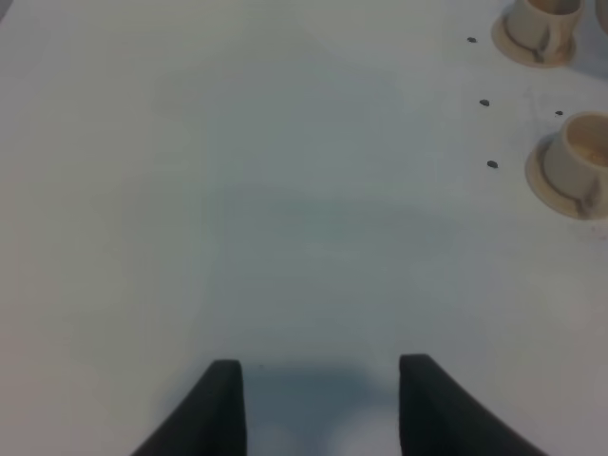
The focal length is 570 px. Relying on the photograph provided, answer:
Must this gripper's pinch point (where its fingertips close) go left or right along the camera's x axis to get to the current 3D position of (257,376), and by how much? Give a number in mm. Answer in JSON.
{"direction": "left", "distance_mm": 31}

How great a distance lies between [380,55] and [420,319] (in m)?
0.24

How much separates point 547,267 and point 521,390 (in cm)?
9.0

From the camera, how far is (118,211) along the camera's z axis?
370 millimetres

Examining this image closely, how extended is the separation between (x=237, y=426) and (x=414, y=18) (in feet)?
1.54

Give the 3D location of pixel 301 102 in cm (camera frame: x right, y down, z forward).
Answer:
(-0.6, -9.9, 44.1)

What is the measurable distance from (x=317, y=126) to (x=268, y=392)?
0.20m

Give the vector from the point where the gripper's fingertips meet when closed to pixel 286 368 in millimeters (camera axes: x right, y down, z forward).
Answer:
(-16, 45, 195)

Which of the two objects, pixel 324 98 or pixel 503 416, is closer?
pixel 503 416

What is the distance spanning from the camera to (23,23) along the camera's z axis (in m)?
0.47

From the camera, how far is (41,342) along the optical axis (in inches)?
12.45

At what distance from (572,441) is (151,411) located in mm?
221

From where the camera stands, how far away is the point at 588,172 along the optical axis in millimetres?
379

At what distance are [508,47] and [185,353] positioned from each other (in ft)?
1.19

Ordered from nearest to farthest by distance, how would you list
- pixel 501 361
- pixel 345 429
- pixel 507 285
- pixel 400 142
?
pixel 345 429 < pixel 501 361 < pixel 507 285 < pixel 400 142

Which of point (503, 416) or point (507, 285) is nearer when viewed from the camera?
point (503, 416)

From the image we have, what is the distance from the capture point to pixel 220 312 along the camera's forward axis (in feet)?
1.10

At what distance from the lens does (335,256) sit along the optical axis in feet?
1.19

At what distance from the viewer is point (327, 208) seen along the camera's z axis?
386mm

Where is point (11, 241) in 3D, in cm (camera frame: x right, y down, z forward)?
(-17.9, 0.6, 35.1)

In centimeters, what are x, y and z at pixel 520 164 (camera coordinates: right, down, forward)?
(15.3, -4.9, 42.2)

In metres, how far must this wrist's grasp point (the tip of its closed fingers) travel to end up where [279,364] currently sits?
0.20

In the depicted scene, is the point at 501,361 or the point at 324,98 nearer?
the point at 501,361

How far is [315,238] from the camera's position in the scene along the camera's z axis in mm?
371

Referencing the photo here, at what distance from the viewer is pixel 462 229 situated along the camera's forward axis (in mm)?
384

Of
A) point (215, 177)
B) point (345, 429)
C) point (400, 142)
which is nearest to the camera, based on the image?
point (345, 429)

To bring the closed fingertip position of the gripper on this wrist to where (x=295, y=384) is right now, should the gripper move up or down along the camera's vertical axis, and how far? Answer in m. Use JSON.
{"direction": "down", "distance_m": 0.053}
